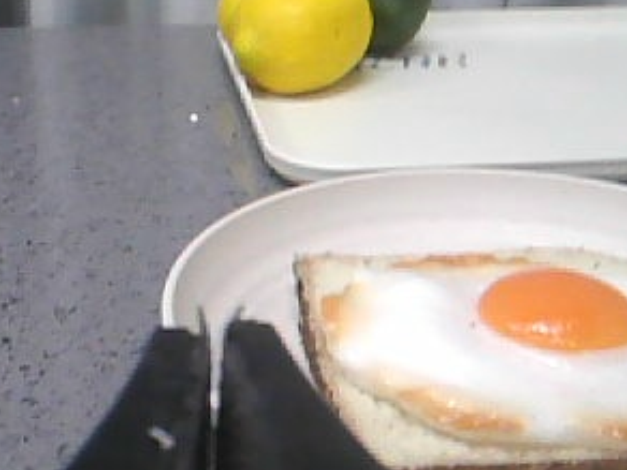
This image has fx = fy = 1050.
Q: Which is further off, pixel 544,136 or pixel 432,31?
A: pixel 432,31
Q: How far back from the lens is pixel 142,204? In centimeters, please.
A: 41.9
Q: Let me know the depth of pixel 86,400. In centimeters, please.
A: 29.2
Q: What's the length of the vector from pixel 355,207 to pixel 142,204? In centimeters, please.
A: 9.4
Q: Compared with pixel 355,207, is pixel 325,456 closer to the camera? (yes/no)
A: yes
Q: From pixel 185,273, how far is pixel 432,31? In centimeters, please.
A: 42.0
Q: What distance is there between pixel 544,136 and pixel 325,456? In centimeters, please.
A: 44.0
